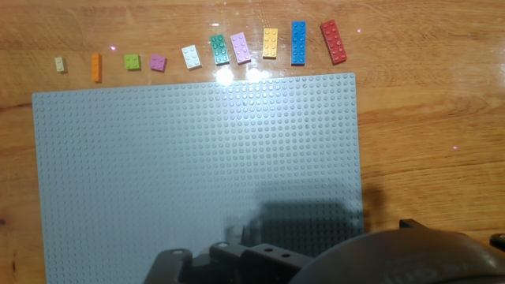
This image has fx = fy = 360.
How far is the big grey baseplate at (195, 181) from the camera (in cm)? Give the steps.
Real size ≈ 38.4 cm
Edges: (39, 191), (360, 171)
Size in the image = √((360 − 39)² + (191 − 171)²) = 322 px
Distance = focal length × real size / size in the image = 360 × 38.4 / 322 = 42.9 cm
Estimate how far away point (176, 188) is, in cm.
42.7
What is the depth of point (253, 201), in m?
0.43
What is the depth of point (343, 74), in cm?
42.3
